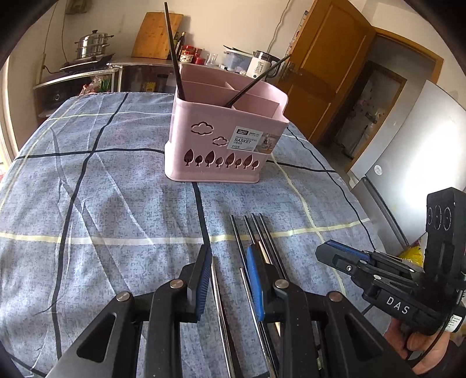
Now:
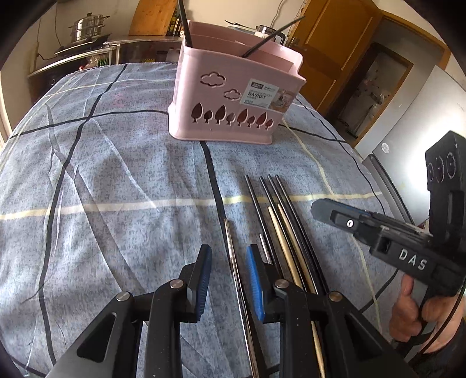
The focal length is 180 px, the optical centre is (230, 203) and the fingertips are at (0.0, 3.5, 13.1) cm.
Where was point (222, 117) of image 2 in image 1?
[212, 161]
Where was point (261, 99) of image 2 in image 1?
[246, 143]
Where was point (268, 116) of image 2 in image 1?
[253, 158]
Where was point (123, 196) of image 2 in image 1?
[125, 233]
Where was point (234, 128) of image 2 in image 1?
[222, 170]
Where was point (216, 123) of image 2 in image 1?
[206, 166]
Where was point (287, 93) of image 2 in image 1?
[271, 136]
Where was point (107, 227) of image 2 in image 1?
[112, 258]
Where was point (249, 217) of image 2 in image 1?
[232, 253]
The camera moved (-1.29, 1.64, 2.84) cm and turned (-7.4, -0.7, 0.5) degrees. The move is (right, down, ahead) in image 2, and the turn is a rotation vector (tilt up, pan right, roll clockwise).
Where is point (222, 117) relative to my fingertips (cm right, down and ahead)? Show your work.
Same point in image 1: (212, 161)
Lens distortion: too large to triangulate
Depth by eye ≈ 19.3 cm
Right of the camera ≈ -0.9 cm
Down from the camera ≈ -10.1 cm
From the fingertips = (right, down, depth) − fingertips = (-0.9, -10.1, 19.3) − (0.0, 3.5, 13.1) = (-0.9, -13.6, 6.2) cm
Between the fingers? no
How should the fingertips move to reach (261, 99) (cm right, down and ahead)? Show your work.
Same point in image 1: (246, 143)
Lens distortion: too large to triangulate
Depth by eye ≈ 18.0 cm
Right of the camera ≈ 3.5 cm
Down from the camera ≈ -12.1 cm
From the fingertips = (right, down, depth) − fingertips = (3.5, -12.1, 18.0) − (0.0, 3.5, 13.1) = (3.5, -15.6, 4.9) cm
Between the fingers? no
